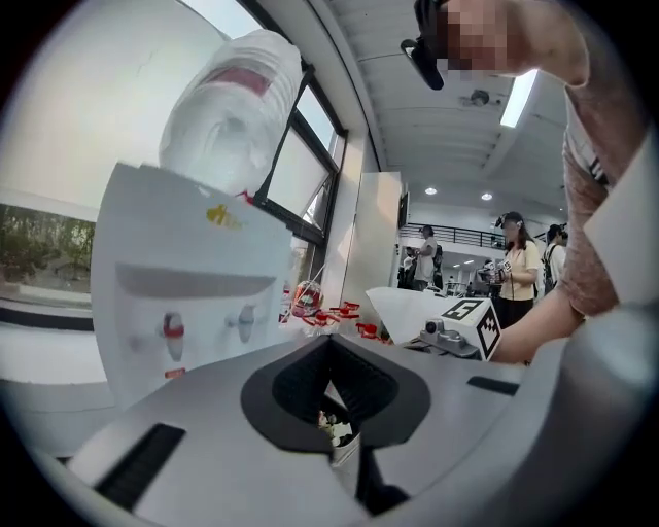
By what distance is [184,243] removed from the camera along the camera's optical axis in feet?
0.452

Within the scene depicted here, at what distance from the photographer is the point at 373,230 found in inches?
56.71

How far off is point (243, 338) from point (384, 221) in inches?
56.87

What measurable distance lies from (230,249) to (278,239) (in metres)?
0.099

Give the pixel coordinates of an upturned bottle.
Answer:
(237, 103)

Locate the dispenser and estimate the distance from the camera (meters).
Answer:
(185,288), 0.161 meters

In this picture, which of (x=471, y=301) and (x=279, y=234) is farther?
(x=279, y=234)

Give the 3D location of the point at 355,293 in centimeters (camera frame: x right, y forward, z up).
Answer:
(25.5, 145.0, -31.2)

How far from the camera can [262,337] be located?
28.6 cm

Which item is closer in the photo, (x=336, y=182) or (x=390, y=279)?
(x=390, y=279)

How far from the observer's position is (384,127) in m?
1.789

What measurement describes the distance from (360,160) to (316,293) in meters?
1.547

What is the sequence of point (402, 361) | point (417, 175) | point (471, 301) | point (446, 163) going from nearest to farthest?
point (402, 361), point (471, 301), point (446, 163), point (417, 175)

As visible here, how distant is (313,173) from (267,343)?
155.2 cm

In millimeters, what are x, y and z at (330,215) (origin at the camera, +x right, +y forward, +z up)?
(11, 1640, 495)

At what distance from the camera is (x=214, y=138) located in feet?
0.569

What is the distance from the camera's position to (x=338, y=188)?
1.659 meters

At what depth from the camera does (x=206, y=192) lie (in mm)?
149

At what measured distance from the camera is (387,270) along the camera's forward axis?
1.341 metres
